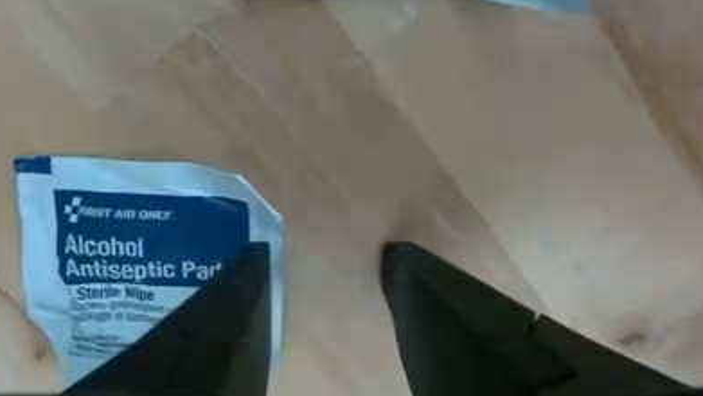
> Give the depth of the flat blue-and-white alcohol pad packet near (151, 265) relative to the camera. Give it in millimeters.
113
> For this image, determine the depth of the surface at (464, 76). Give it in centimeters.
10.4
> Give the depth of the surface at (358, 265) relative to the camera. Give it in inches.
4.8
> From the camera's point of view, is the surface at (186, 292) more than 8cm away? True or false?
true
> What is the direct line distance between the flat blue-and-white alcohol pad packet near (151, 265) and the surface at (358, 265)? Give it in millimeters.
42
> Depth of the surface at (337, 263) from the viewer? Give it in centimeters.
12.1
